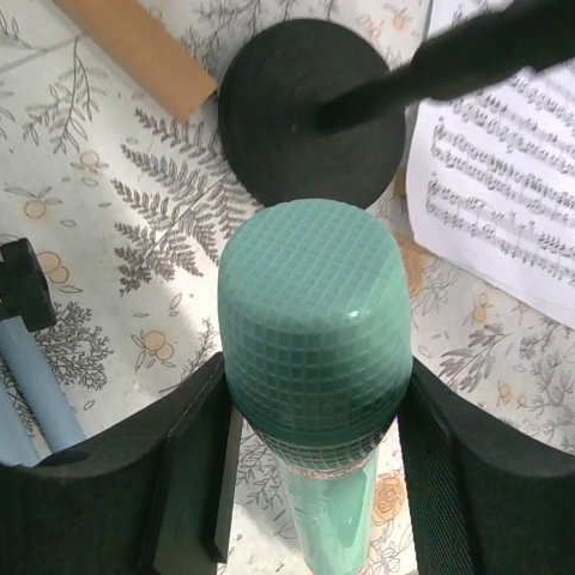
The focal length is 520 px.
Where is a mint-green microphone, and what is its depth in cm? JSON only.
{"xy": [314, 298], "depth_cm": 9.2}
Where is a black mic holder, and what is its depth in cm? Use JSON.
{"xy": [295, 114], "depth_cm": 27.9}
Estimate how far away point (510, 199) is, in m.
0.379
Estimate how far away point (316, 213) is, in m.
0.106
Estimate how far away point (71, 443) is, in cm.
21.9
